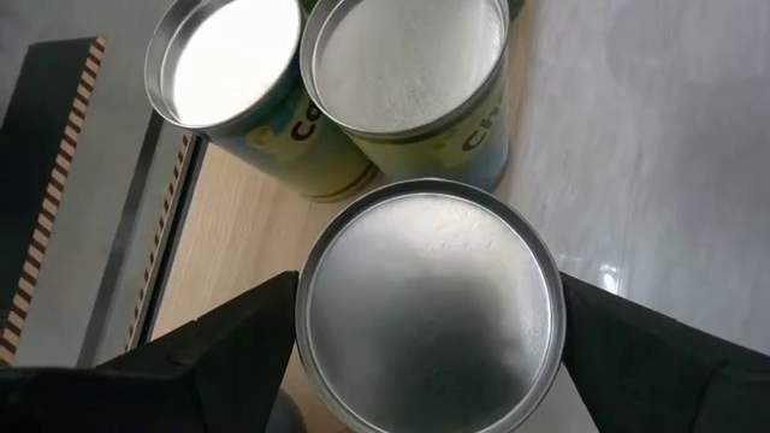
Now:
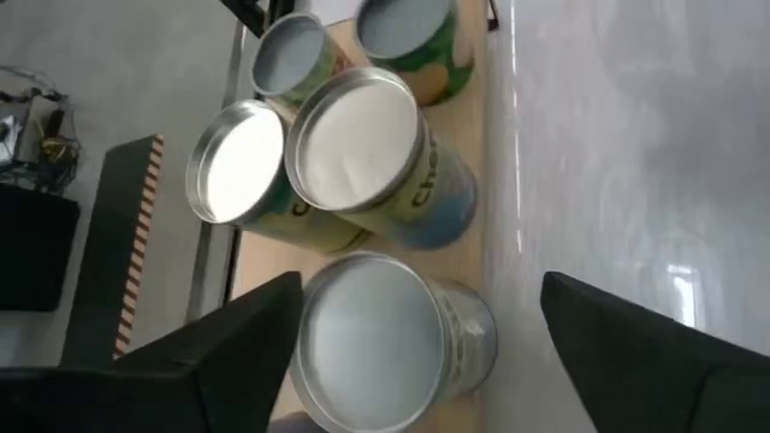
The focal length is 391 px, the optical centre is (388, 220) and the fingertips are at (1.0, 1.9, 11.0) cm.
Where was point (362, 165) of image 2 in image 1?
[411, 78]
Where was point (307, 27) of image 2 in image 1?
out of view
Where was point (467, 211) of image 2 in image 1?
[499, 172]
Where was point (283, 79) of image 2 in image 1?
out of view
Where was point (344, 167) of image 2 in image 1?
[383, 77]
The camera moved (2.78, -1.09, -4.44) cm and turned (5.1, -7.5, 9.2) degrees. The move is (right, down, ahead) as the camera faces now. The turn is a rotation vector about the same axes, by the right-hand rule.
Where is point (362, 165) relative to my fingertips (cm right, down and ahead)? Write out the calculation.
In image 1: (411, 78)
Lens distortion: small
With the camera's turn undone = (411, 78) rotated by (-5.1, 7.5, -9.2) degrees = (441, 109)
Parallax in x = 441 - 362 = 79 px
Pixels from centre = 441 - 388 = 53 px
Depth = (focal length × move right - pixels from centre × move ahead) / parallax = (391 × 2.78 - 53 × (-4.44)) / 79 = (1086.98 - (-235.32)) / 79 = 1322.3 / 79 = 16.7 cm
Right of the camera = (x - centre x) × depth / focal length = (362 - 388) × 16.7 / 391 = -1.1 cm
Down from the camera = (y - centre y) × depth / focal length = (165 - 220) × 16.7 / 391 = -2.3 cm
From the fingertips = (right, down, depth) - fingertips = (-1.1, -2.3, 16.7) - (1.0, 1.9, 11.0) = (-2.1, -4.2, 5.7) cm
Between the fingers? no
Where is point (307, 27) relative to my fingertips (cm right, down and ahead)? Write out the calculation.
In image 1: out of view, so can't triangulate
Depth by eye ≈ 26.0 cm
Right of the camera ≈ -5.4 cm
Down from the camera ≈ -13.0 cm
From the fingertips = (right, down, depth) - fingertips = (-5.4, -13.0, 26.0) - (1.0, 1.9, 11.0) = (-6.4, -14.9, 15.0) cm
Between the fingers? no
